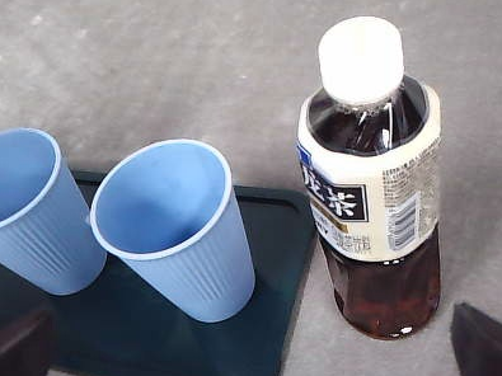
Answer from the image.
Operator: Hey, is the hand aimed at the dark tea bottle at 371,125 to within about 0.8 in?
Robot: No.
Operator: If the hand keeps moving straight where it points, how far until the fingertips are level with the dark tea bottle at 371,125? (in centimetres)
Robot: Roughly 11.3 cm ahead of the tips.
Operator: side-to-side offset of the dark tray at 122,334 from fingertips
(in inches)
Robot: My estimate is 3.5 in to the left.
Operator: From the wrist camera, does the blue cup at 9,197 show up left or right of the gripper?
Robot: The blue cup at 9,197? left.
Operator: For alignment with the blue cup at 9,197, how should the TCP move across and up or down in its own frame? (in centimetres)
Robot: Shift 17.2 cm to the left and 8.2 cm down.
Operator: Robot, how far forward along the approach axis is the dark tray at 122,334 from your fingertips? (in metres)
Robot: About 0.225 m.
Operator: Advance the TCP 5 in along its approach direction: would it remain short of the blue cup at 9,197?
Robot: Yes.
